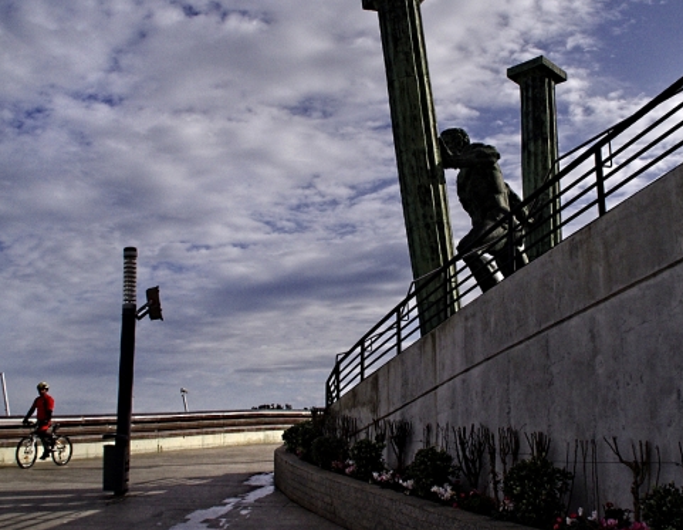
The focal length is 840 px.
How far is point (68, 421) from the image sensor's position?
24327mm

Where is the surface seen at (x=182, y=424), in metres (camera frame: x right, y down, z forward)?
(-5.38, 5.38, 28.97)

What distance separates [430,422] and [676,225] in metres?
5.50

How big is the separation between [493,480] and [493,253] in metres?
4.52

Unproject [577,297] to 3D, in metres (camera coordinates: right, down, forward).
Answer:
(2.25, 0.31, 7.96)

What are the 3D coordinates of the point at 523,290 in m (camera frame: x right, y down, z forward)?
(1.95, 0.27, 8.95)

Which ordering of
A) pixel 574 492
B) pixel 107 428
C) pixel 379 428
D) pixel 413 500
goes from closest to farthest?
pixel 574 492
pixel 413 500
pixel 379 428
pixel 107 428

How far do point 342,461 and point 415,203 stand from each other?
14.7 feet

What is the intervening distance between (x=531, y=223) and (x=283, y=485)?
831 cm

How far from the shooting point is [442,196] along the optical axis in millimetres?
14508

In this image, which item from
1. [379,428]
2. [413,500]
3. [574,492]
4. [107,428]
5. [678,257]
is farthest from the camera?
[107,428]

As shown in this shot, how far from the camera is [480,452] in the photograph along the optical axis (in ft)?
31.6

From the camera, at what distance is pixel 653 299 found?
689 cm

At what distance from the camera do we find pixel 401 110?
583 inches

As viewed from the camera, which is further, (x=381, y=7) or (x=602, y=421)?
(x=381, y=7)

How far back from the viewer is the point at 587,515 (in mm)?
7579

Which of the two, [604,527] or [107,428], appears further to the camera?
[107,428]

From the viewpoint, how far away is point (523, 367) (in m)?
8.85

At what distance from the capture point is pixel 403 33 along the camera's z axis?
14874 mm

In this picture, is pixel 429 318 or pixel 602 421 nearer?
pixel 602 421

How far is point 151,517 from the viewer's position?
12.2m

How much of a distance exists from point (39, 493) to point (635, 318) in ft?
38.0

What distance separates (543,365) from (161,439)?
817 inches
